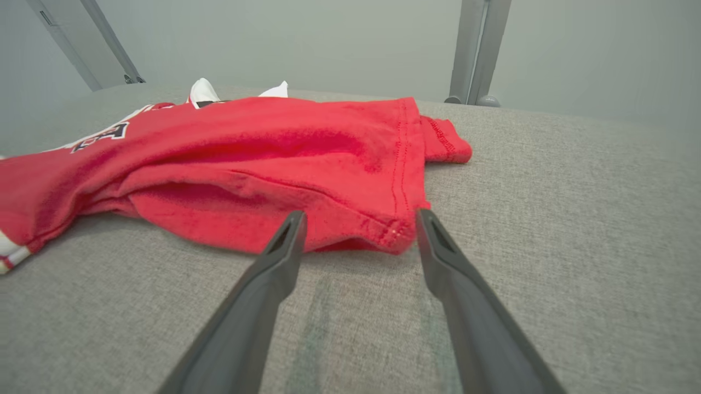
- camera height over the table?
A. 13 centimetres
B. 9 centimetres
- A
